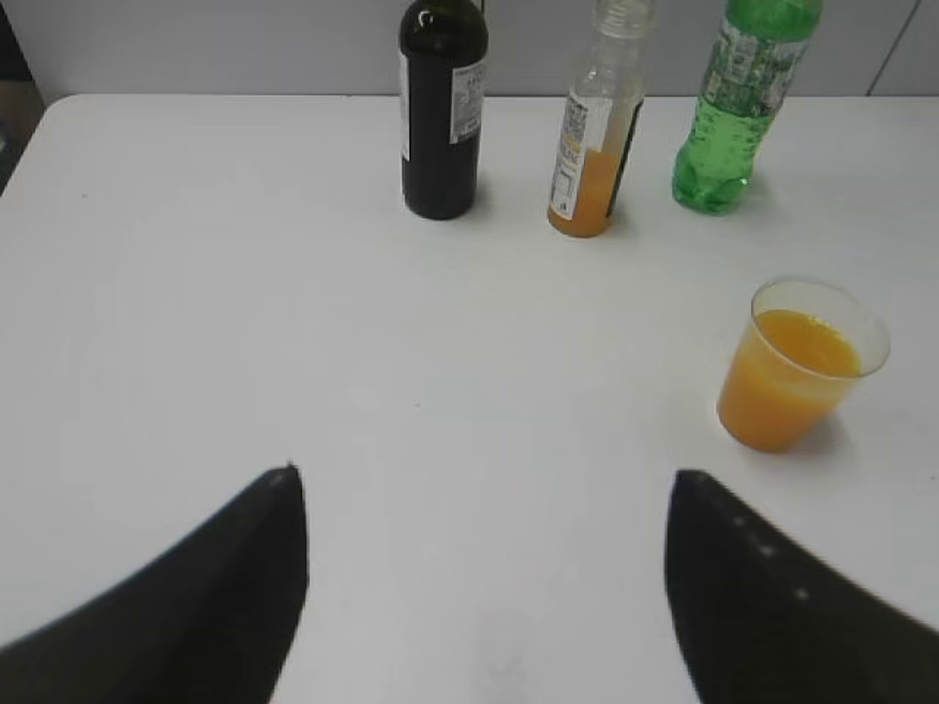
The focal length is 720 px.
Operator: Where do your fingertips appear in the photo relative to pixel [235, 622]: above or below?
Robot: above
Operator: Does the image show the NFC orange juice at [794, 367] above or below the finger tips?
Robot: above
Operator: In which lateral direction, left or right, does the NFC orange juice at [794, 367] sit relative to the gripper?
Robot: right
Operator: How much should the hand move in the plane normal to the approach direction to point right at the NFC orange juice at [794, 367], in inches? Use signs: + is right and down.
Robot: [6.5, 3.2]
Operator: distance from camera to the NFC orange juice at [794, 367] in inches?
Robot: 15.0
